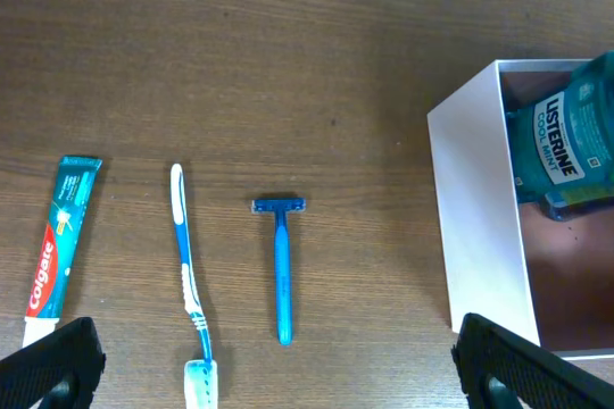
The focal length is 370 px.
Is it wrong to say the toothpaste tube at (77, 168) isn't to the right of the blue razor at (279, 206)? no
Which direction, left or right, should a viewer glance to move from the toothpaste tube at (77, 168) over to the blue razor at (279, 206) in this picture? right
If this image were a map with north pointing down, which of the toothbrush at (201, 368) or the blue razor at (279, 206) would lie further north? the toothbrush
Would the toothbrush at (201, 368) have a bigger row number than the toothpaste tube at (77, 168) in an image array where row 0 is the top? yes
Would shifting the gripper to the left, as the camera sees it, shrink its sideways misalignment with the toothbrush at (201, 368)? yes
